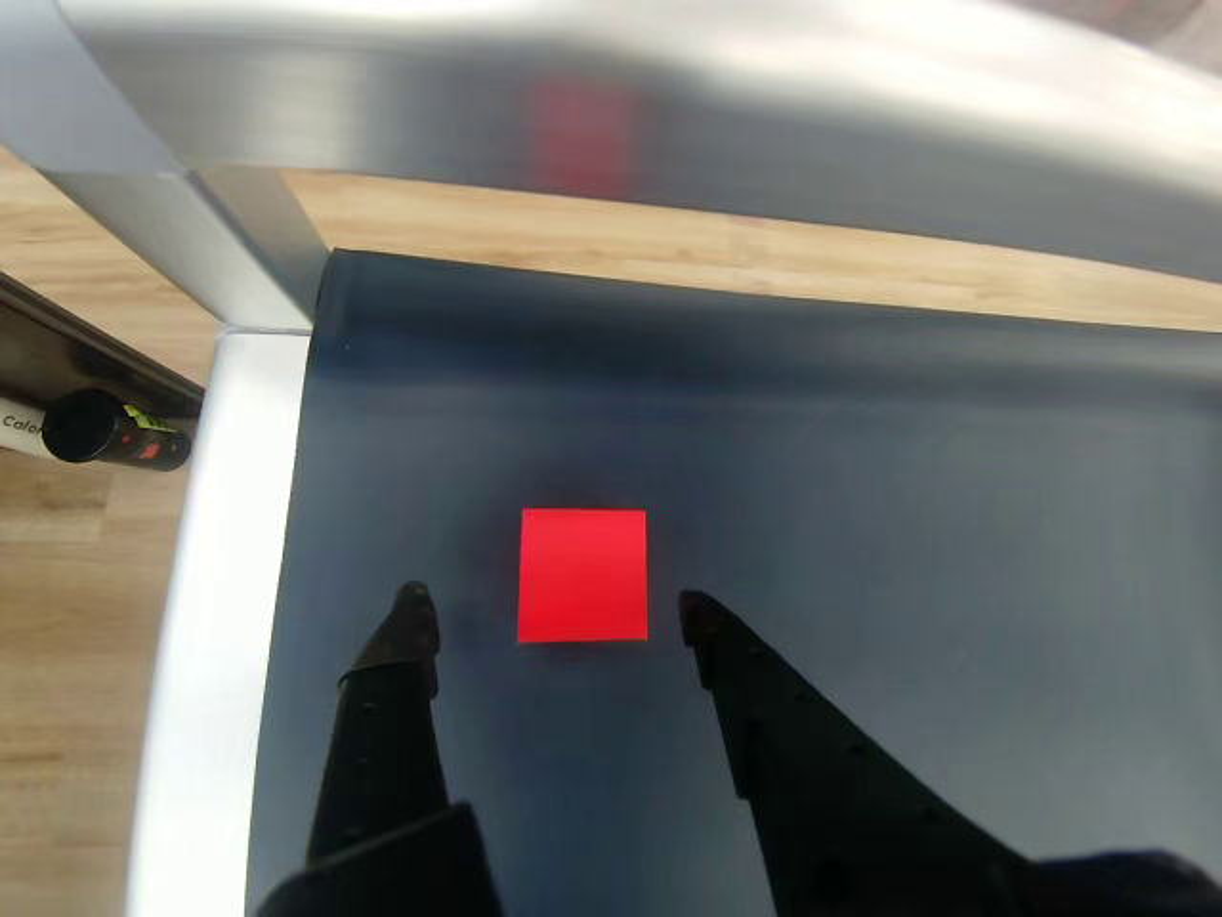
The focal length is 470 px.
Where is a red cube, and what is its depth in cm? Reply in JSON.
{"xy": [585, 575], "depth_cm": 10.9}
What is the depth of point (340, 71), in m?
0.069
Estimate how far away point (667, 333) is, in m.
0.161
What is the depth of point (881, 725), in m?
0.144
